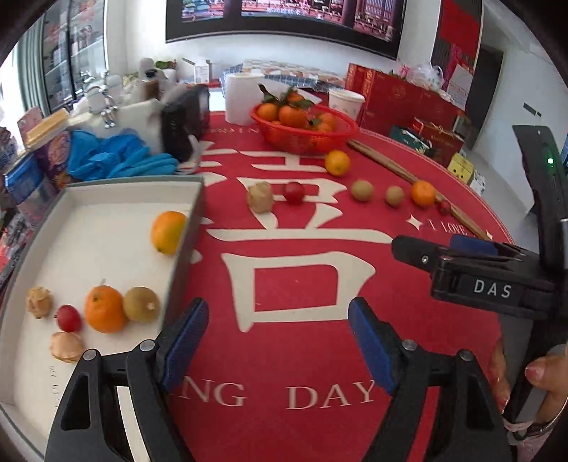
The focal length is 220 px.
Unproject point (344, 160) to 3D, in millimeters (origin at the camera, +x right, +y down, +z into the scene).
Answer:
(76, -88, 260)

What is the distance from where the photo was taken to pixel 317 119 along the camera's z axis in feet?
1.03

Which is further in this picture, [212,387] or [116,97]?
[116,97]

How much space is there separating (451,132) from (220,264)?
71.84 inches

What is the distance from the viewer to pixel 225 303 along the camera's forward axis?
0.15 meters

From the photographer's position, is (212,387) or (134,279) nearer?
(212,387)

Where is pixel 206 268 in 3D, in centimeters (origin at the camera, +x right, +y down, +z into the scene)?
(-6.2, 3.0, 16.9)

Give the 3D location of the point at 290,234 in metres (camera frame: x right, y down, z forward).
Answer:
(0.006, 0.004, 0.202)

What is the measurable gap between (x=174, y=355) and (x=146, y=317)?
77mm

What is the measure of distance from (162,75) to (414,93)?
150.4 centimetres

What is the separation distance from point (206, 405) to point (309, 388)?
6.8cm

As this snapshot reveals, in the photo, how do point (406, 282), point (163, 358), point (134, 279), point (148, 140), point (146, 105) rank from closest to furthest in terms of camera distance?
point (163, 358) → point (134, 279) → point (406, 282) → point (146, 105) → point (148, 140)

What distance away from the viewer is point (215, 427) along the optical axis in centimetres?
9.0

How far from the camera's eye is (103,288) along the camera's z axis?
110mm

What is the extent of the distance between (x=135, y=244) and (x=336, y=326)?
18.7 cm

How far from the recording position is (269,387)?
11.3 centimetres

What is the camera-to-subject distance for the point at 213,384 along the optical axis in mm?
110

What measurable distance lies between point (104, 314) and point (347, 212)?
0.24 m

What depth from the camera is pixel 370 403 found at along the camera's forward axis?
107 mm

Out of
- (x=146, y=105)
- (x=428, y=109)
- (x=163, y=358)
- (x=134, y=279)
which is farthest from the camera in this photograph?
(x=428, y=109)

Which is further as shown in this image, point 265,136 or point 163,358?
point 265,136

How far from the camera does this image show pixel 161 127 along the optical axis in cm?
23.3

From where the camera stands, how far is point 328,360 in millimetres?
129
